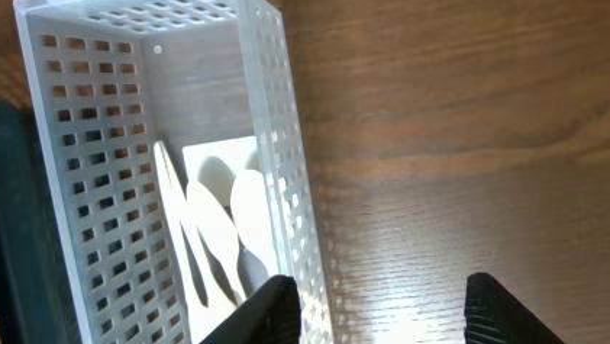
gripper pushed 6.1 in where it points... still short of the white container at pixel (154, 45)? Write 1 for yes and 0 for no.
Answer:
1
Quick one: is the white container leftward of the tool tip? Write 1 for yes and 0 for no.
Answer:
1
